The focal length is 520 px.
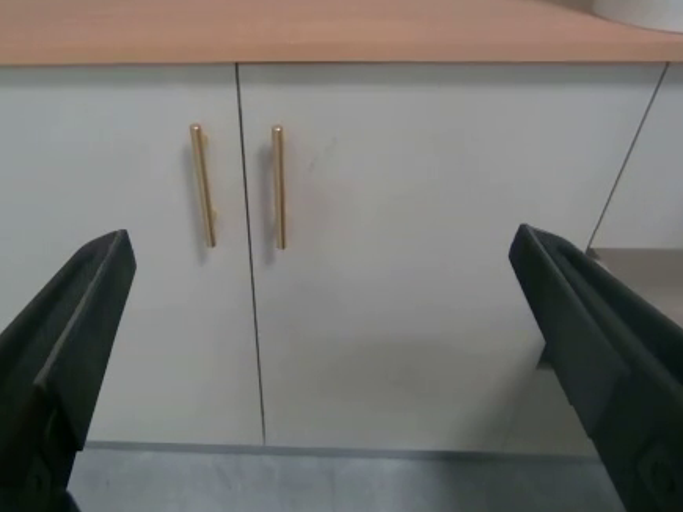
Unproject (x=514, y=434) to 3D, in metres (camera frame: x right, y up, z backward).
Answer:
(0.274, -0.285, -0.836)

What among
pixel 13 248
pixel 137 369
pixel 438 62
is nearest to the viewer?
pixel 438 62

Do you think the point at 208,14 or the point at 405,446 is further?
the point at 405,446

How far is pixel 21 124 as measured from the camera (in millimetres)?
465

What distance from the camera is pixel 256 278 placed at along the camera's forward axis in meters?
0.602

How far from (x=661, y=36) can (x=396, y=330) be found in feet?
1.330

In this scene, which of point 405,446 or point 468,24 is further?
point 405,446

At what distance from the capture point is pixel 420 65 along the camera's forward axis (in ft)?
1.498

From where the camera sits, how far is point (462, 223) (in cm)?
57.1

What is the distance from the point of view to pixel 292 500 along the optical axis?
33.66 inches

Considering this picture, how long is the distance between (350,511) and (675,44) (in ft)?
2.525

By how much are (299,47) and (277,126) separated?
0.226 ft

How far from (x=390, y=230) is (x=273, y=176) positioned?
0.494 ft

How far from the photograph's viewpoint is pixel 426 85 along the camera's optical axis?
470mm

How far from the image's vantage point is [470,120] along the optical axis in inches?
19.47

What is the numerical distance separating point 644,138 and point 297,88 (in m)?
0.338

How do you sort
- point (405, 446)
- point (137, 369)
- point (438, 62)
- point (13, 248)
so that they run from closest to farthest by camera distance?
1. point (438, 62)
2. point (13, 248)
3. point (137, 369)
4. point (405, 446)

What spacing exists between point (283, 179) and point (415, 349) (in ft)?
1.066

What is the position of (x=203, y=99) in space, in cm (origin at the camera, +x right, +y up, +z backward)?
(-12.8, 14.5, -46.2)

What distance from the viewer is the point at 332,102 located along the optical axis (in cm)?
47.3

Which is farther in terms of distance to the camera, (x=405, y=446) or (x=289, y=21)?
(x=405, y=446)

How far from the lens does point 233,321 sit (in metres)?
0.644

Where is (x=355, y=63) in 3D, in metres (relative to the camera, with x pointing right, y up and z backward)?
(0.012, 0.169, -0.451)
